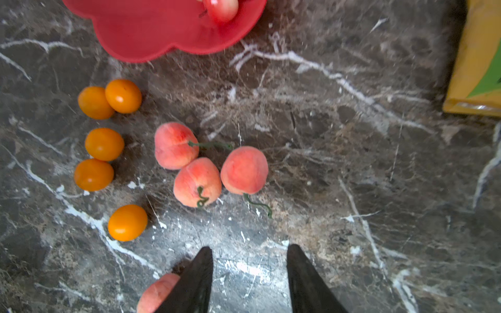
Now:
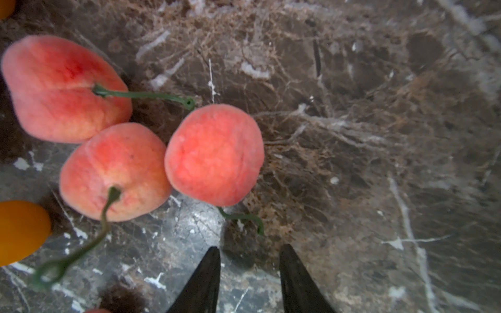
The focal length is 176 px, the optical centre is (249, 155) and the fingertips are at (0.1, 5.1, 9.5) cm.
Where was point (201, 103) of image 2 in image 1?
[234, 145]
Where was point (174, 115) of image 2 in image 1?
[220, 152]
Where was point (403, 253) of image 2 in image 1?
[354, 224]
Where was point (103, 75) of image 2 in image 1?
[191, 136]
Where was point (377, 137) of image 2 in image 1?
[329, 157]
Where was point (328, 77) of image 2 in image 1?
[299, 128]
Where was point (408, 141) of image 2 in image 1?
[346, 158]
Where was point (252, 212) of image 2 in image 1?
[264, 204]
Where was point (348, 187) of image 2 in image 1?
[317, 186]
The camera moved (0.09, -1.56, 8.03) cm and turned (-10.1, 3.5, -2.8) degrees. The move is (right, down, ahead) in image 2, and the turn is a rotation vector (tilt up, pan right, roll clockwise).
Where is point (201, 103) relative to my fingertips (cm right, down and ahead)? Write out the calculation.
Same point in image 1: (234, 145)
Lens distortion: small
Corrected for the turn = (234, 145) rotated by (10.1, -3.5, 2.8) degrees = (224, 112)
Disparity in x = 224 − 201 = 23 px
Pixels from centre = 224 − 249 = -25 px
Depth = (focal length × move right − pixels from centre × move ahead) ÷ disparity = (176 × 0.09 − (-25) × 8.03) ÷ 23 = (15.84 − (-200.75)) ÷ 23 = 216.59 ÷ 23 = 9.4 cm
Right of the camera ≈ -2.6 cm
Down from the camera ≈ -2.6 cm
Offset = (right, down, depth) − fingertips = (-2.6, -2.6, 9.4) − (0.1, 5.1, 9.5) = (-2.7, -7.7, -0.1) cm
Between the fingers? no
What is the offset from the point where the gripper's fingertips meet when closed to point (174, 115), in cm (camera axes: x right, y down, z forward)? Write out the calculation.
Same point in image 1: (220, 152)
Lens distortion: small
Corrected for the turn = (220, 152) rotated by (10.1, -3.5, 2.8) degrees = (209, 119)
Disparity in x = 209 − 174 = 35 px
Pixels from centre = 209 − 249 = -40 px
Depth = (focal length × move right − pixels from centre × move ahead) ÷ disparity = (176 × 0.09 − (-40) × 8.03) ÷ 35 = (15.84 − (-321.2)) ÷ 35 = 337.04 ÷ 35 = 9.6 cm
Right of the camera = (x − centre x) × depth ÷ focal length = (174 − 249) × 9.6 ÷ 176 = -4.1 cm
Down from the camera = (y − centre y) × depth ÷ focal length = (115 − 155) × 9.6 ÷ 176 = -2.2 cm
Offset = (right, down, depth) − fingertips = (-4.1, -2.2, 9.6) − (0.1, 5.1, 9.5) = (-4.2, -7.3, 0.1) cm
Between the fingers? no
